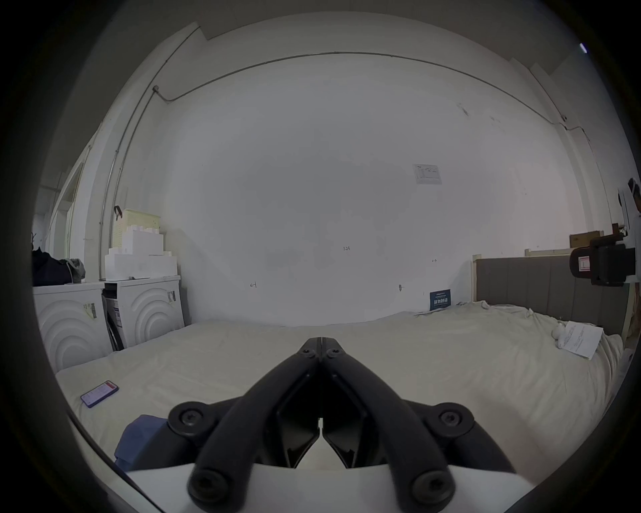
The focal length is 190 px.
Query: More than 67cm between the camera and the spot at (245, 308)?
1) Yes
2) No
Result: 1
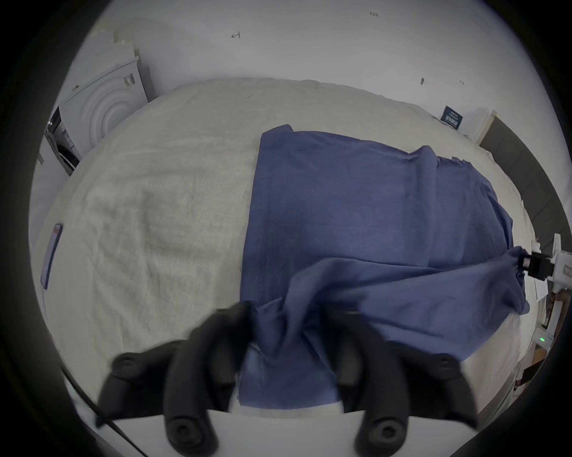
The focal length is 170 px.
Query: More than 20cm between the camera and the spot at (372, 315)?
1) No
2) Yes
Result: 1
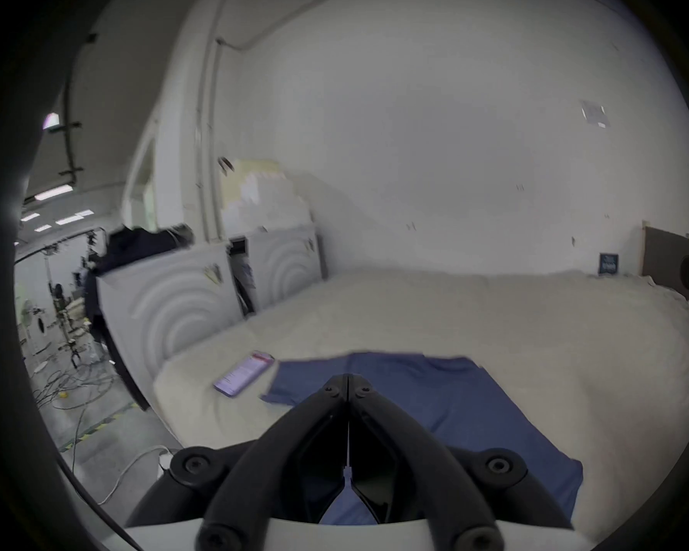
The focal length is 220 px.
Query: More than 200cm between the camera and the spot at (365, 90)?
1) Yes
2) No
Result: 2
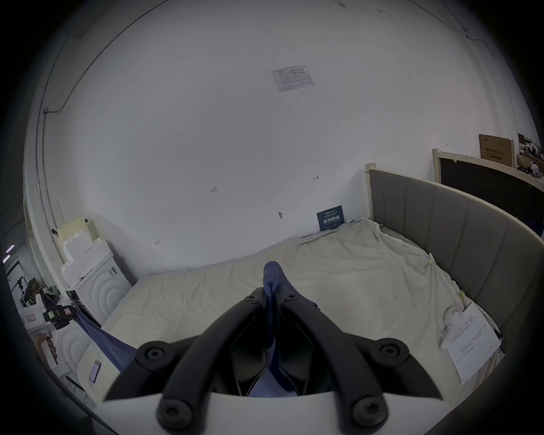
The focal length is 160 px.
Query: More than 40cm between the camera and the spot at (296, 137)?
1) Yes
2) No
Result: 1
